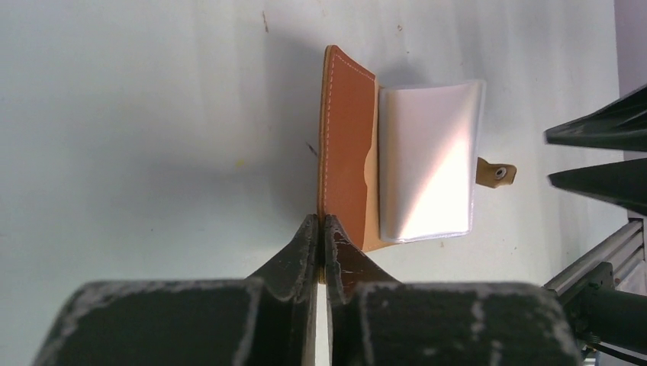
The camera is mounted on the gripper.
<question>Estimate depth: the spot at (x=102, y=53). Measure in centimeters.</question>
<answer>approx. 12.8 cm</answer>
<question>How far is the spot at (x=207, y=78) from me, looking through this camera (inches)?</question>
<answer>approx. 6.0 in</answer>
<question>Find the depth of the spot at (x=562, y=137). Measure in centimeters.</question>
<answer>approx. 21.5 cm</answer>
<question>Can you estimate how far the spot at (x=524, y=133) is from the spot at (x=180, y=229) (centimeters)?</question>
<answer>approx. 33.6 cm</answer>
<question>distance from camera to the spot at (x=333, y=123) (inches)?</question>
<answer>approx. 5.7 in</answer>
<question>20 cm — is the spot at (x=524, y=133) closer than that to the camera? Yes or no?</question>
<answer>no</answer>
